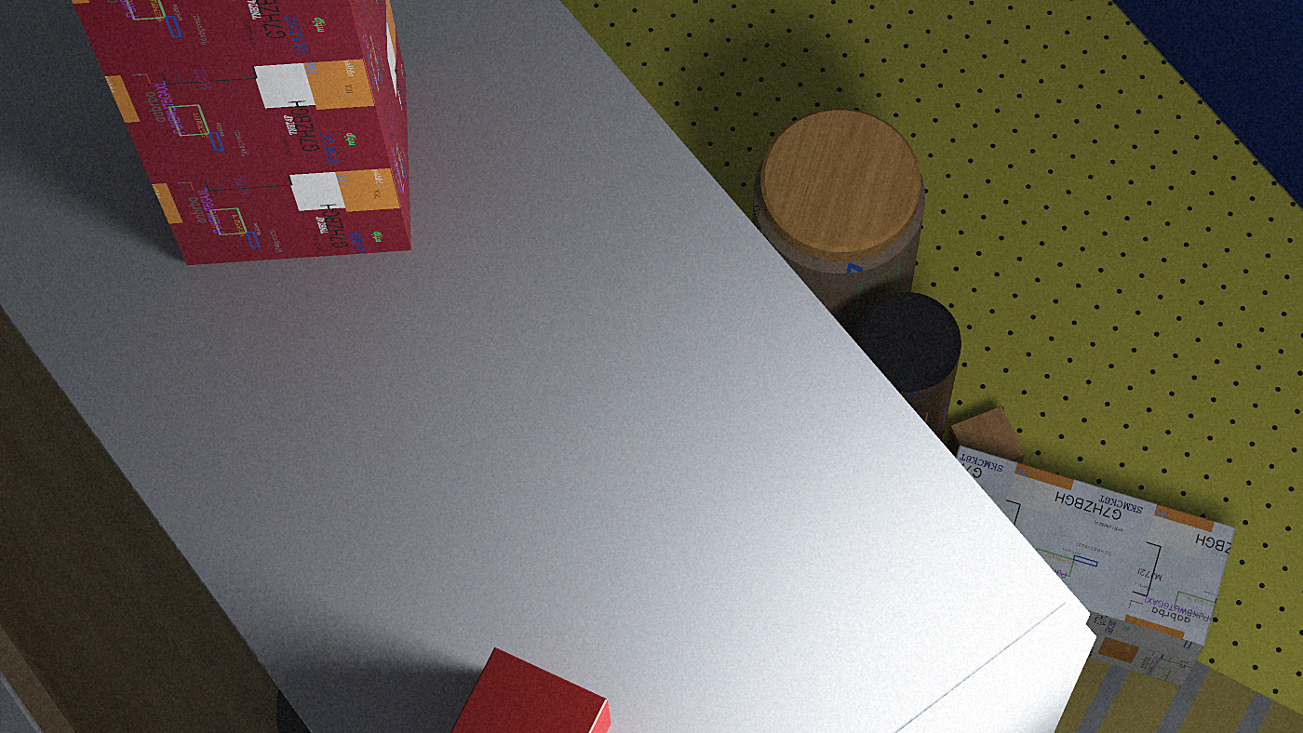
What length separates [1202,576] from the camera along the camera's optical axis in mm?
1332

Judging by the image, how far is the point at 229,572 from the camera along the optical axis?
0.847m

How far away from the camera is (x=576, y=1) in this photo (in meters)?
1.551

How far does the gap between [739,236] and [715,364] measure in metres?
0.046

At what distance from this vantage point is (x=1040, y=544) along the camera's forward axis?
4.396 feet

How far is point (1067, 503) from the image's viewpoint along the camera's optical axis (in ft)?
4.421

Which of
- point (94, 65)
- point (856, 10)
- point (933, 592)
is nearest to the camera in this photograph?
point (933, 592)

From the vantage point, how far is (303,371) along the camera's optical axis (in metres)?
0.873

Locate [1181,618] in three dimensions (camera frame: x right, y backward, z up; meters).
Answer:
(0.259, -1.324, -0.123)

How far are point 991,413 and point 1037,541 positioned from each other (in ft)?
0.327

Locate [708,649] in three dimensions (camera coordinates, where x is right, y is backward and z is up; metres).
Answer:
(0.018, -0.834, -0.087)

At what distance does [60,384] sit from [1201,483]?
739 millimetres

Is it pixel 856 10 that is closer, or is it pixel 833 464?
pixel 833 464

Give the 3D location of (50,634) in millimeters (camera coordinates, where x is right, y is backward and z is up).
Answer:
(-211, -949, -94)

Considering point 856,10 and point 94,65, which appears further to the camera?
point 856,10

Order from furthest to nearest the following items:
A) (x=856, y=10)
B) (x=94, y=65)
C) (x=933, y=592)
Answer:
(x=856, y=10) > (x=94, y=65) > (x=933, y=592)

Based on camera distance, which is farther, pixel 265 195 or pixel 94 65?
pixel 94 65

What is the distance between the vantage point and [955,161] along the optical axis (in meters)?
1.506

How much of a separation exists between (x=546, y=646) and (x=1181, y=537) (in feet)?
1.916

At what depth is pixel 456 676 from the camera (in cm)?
83.2

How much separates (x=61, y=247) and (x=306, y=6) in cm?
19.2

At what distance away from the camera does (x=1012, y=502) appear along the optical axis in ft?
4.424

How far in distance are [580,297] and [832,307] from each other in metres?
0.508
